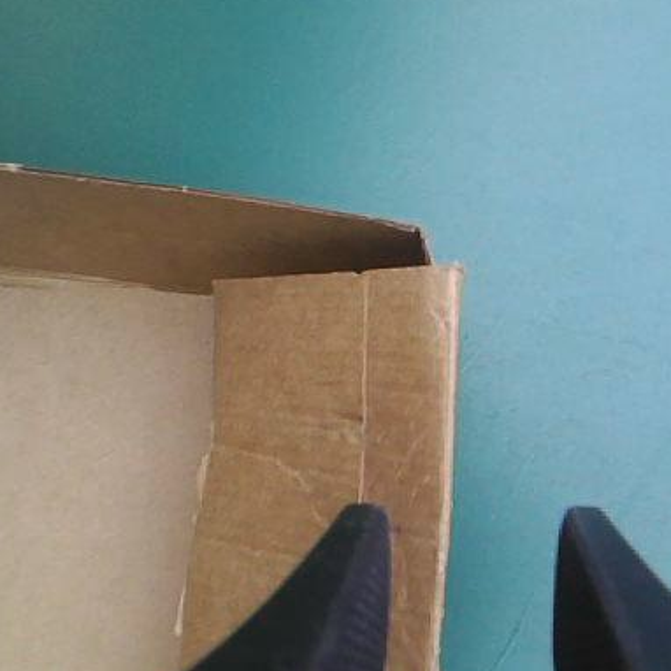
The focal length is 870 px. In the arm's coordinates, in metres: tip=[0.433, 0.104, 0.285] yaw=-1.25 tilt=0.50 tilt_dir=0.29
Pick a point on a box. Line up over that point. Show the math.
Box: pixel (157, 380)
Spot straight below the gripper: (450, 502)
Offset right in the picture ≈ -0.102 m
Offset up in the picture ≈ 0.041 m
Picture right, in the arm's axes = (cos(yaw), sin(yaw)) = (cos(-1.25), sin(-1.25)) = (0.315, -0.949)
Picture up, in the arm's axes = (-sin(yaw), cos(yaw)) = (0.949, 0.315)
Move = offset right × picture right + offset up × picture up = -0.102 × (0.315, -0.949) + 0.041 × (0.949, 0.315) = (0.007, 0.110) m
New position = tip + move = (0.433, 0.104) + (0.007, 0.110) = (0.440, 0.214) m
Distance to move = √(0.007² + 0.110²) = 0.110 m
Lined up already (within 0.02 m)? 0.110 ≥ 0.02, so no
